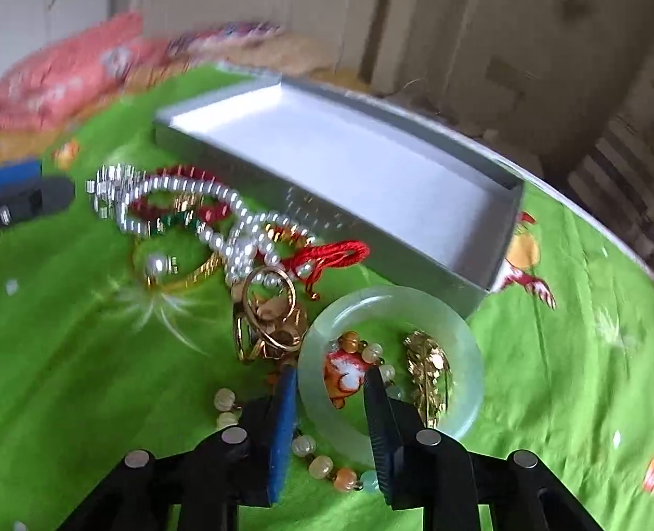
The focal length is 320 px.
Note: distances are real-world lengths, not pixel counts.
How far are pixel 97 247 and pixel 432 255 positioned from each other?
0.220m

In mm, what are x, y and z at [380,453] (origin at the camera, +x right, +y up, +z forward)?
(14, -50, 74)

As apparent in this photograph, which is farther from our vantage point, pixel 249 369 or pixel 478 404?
pixel 249 369

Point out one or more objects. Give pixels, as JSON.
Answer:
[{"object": "pale jade bangle", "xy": [469, 360]}]

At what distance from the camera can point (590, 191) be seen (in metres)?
0.526

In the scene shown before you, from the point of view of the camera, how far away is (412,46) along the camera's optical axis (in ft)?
2.684

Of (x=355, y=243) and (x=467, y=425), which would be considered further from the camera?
(x=355, y=243)

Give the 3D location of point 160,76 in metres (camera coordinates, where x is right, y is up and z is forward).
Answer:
(-0.511, 0.603, 0.773)

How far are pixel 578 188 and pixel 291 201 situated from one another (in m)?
0.716

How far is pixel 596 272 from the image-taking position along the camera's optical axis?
9.17 inches

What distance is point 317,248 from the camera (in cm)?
15.0

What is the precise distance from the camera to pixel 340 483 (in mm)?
105

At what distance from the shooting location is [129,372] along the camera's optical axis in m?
0.125

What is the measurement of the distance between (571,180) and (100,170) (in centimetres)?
85.9

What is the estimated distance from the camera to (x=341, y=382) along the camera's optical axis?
0.139 m

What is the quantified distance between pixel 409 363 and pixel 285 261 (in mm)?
80

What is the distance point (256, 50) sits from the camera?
77.3cm

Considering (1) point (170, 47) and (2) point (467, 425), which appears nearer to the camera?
(2) point (467, 425)
